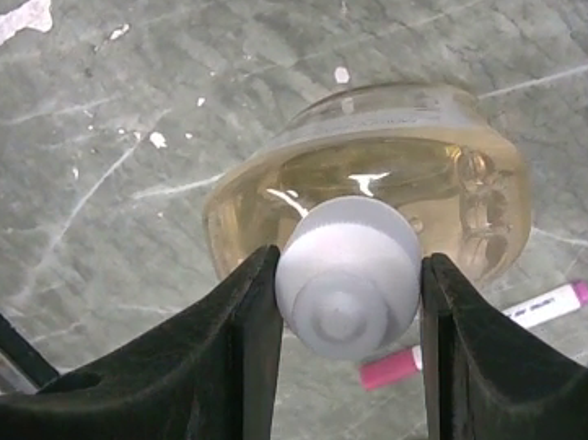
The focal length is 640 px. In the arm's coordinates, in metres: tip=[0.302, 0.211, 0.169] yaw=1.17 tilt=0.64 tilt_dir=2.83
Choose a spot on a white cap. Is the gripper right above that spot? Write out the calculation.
White cap: at (352, 258)
Where the gripper would land: (367, 256)
Error right in the picture ~ -0.001 m
Error up in the picture ~ 0.006 m
Picture right, in the arm's axes = (cos(yaw), sin(yaw)) = (cos(1.17), sin(1.17)) = (0.390, 0.921)
Picture up, in the arm's axes = (-sin(yaw), cos(yaw)) = (-0.921, 0.390)
Move = error right * picture right + error up * picture up = -0.001 * (0.390, 0.921) + 0.006 * (-0.921, 0.390) = (-0.006, 0.001) m
New position = tip + move = (0.302, 0.211) + (-0.006, 0.001) = (0.296, 0.212) m
Length of the move = sqrt((-0.006)**2 + 0.001**2) = 0.006 m
Lined up (within 0.02 m)? 0.006 < 0.02, so yes
